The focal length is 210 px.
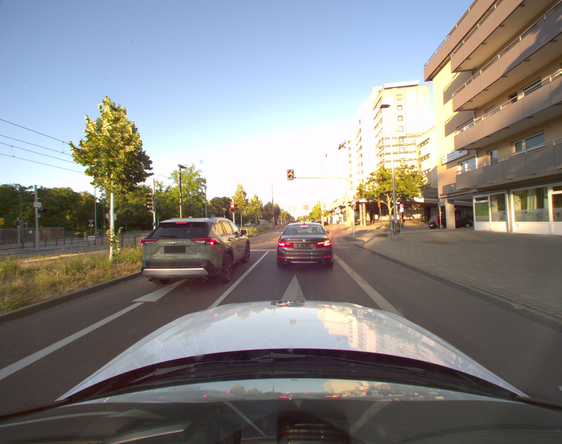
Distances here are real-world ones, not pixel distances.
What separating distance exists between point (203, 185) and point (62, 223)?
128 feet

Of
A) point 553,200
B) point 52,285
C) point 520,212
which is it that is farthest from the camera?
point 520,212

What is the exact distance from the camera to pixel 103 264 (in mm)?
6663

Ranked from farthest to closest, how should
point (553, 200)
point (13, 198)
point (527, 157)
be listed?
point (13, 198) > point (553, 200) > point (527, 157)

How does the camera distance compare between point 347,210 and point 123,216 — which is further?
point 123,216

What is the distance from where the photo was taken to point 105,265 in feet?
21.9

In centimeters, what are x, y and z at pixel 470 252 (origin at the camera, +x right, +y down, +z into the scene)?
(669, 113, 758)

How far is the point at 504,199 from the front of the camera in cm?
1363

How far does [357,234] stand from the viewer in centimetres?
2017

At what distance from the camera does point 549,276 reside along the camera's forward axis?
4.50m

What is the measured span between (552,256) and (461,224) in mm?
18523

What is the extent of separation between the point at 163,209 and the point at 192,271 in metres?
29.7

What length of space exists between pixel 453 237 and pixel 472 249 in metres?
4.92

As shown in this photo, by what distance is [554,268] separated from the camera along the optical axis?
4.95 meters

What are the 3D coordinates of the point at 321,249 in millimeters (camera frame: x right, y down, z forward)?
(1059, 833, 6146)

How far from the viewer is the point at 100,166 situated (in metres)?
8.14

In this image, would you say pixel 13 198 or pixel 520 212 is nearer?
pixel 520 212

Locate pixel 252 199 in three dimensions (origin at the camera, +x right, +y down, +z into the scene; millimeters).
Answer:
(-5655, -3702, 36622)

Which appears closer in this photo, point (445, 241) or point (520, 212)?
point (445, 241)

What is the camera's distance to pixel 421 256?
746 centimetres

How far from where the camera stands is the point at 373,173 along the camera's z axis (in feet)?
109

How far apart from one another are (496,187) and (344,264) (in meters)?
13.8

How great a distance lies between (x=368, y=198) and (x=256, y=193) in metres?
19.9
